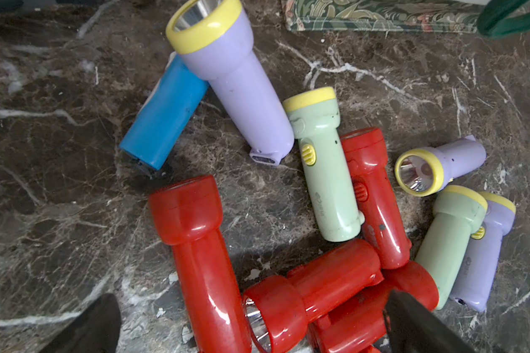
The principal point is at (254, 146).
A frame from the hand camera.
so where's the blue flashlight relative to the camera? x, y, z please, in centimetres, axes x forward, y right, z up.

(18.0, -5.5, 2.0)

Could you work out the 3D offset from the gripper's fingertips to the red flashlights? Three numbers please, in centimetres, along the camera axes: x forward, y right, z up.

(8.4, -3.2, -1.5)

